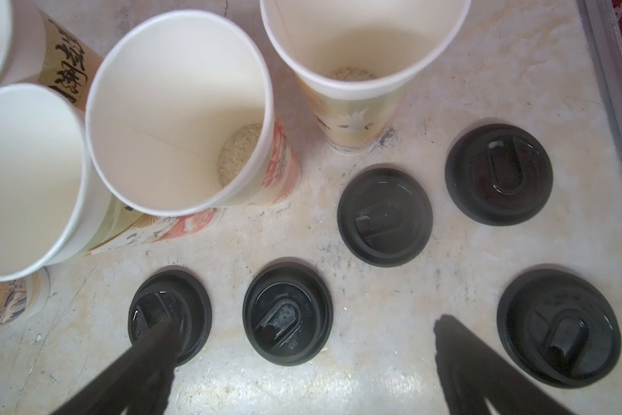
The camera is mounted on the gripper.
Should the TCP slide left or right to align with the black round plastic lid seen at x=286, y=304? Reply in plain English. The black round plastic lid seen at x=286, y=304 is positioned to the gripper's left.
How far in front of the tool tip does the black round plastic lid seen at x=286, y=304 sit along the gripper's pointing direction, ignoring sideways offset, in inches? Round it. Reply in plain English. Only counting the approach direction, the black round plastic lid seen at x=286, y=304 is forward of the fingertip plane by 5 in.
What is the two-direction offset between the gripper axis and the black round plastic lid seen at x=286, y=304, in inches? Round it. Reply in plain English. The sideways and vertical offset from the gripper's axis to the black round plastic lid seen at x=286, y=304 is 1 in left and 5 in down.
